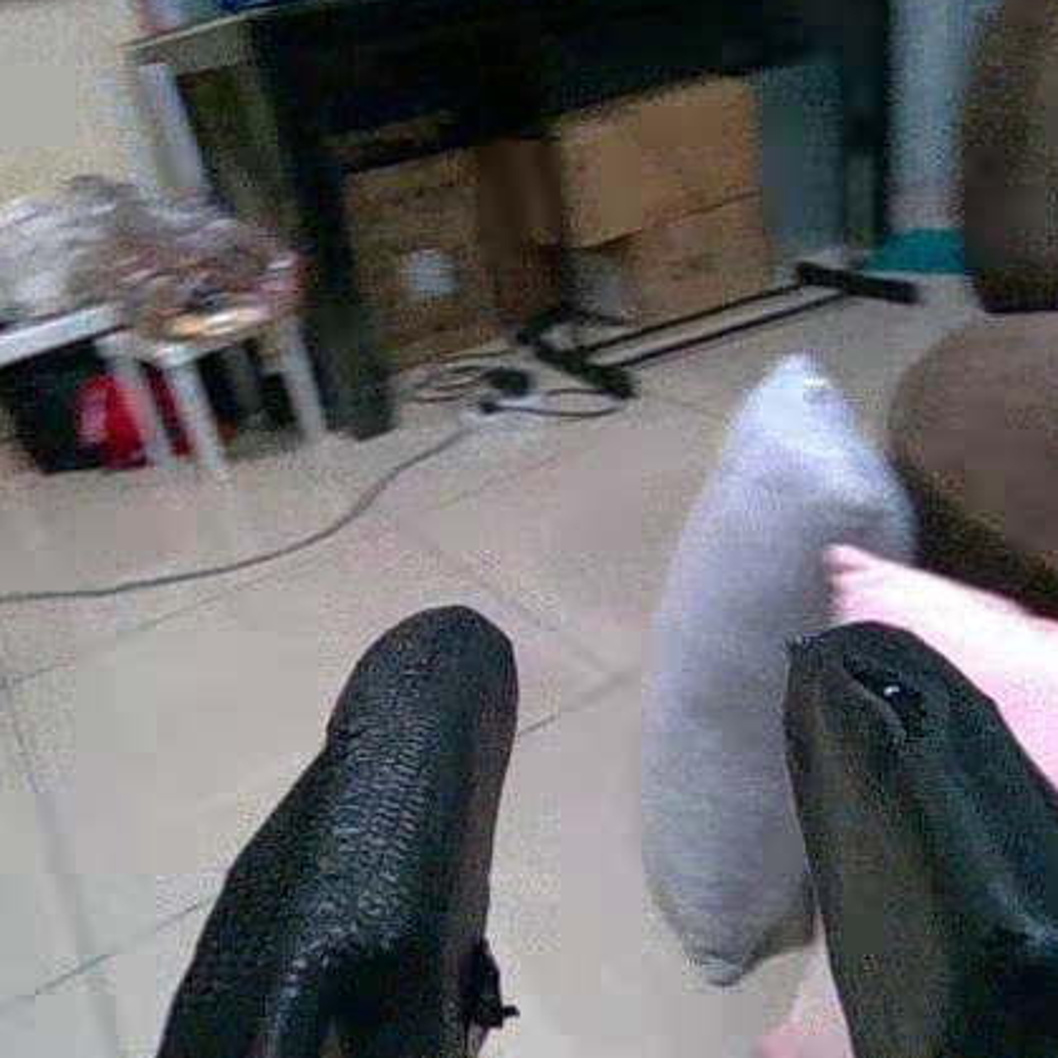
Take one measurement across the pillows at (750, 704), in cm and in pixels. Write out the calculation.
Actual span ≈ 44.0 cm
Edges: (683, 949), (838, 389)
Span in pixels = √((838 - 683)² + (949 - 389)²) = 581 px
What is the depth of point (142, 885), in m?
0.957
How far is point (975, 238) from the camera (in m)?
0.781
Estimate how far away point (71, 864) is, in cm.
99.9
